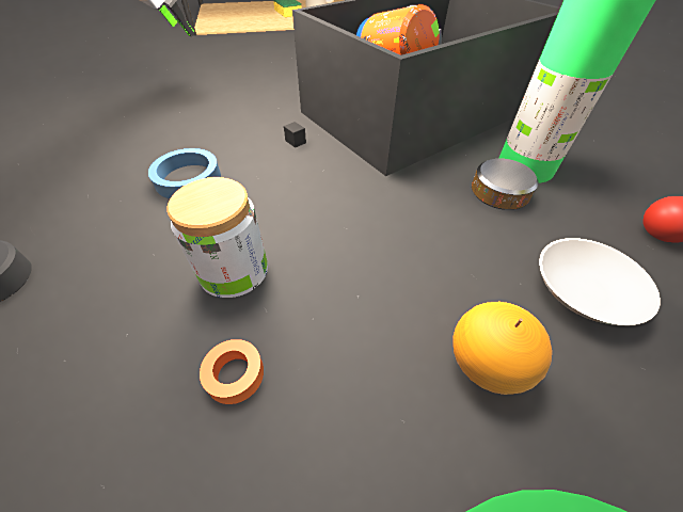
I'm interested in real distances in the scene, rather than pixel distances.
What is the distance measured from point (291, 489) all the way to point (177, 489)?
0.090 m

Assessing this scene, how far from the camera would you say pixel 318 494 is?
26.3 cm

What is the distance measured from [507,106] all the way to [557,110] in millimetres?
197

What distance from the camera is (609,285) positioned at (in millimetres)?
392

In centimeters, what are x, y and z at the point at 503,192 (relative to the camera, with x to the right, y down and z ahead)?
(22.2, -8.7, 46.1)

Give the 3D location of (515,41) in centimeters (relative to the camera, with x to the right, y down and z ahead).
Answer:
(26.8, -33.0, 51.5)

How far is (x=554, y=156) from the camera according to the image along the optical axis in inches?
19.32

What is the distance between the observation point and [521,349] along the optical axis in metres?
0.268

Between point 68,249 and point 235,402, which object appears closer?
point 235,402

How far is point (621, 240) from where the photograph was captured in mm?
446

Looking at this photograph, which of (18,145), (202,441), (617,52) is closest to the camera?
(202,441)

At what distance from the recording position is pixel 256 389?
0.315 m

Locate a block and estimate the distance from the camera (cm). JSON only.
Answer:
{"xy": [295, 134], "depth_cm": 57.0}

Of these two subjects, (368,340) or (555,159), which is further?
(555,159)

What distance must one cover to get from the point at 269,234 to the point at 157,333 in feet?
0.577

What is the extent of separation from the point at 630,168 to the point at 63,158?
0.941 meters

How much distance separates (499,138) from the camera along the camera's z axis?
24.15 inches

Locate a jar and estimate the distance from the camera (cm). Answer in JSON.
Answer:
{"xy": [219, 236], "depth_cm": 31.1}

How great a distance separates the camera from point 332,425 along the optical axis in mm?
296

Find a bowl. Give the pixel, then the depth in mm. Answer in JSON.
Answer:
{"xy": [599, 282], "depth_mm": 396}
